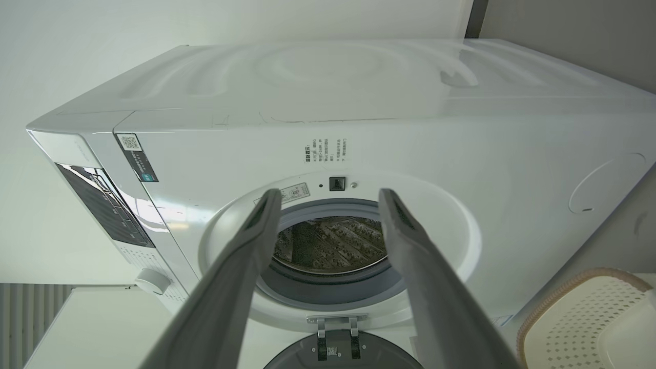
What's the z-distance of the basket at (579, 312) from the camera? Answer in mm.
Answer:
385 millimetres
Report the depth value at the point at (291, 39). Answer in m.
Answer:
0.725 metres
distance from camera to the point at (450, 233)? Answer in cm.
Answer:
41.6 centimetres
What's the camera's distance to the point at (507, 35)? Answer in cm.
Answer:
63.0 centimetres
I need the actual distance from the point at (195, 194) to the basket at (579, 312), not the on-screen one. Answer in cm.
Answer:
61.5 centimetres
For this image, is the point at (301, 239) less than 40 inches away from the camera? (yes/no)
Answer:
yes
